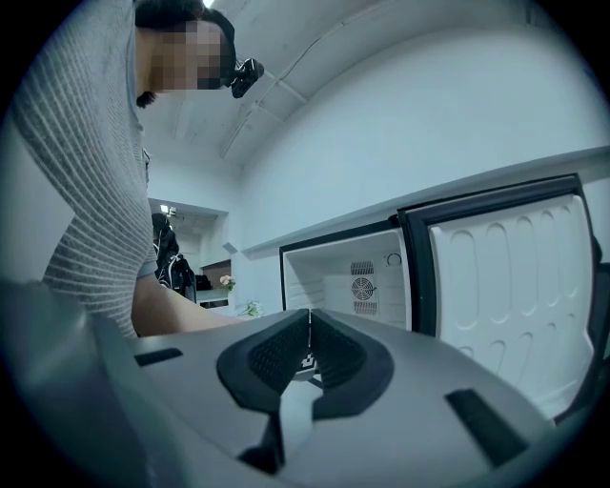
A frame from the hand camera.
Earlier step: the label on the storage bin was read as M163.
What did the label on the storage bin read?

The storage bin's label read M163.

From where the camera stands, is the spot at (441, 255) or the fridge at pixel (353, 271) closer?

The spot at (441, 255), by the look of it.

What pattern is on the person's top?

Light stripes on grey

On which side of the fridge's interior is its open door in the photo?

The open door is to the right of the fridge's interior.

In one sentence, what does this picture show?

A fisheye view from a gripper shows a person in a striped top leaning near a small open fridge in a white-walled room.

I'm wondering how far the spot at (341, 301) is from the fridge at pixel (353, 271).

About 13.9 cm.

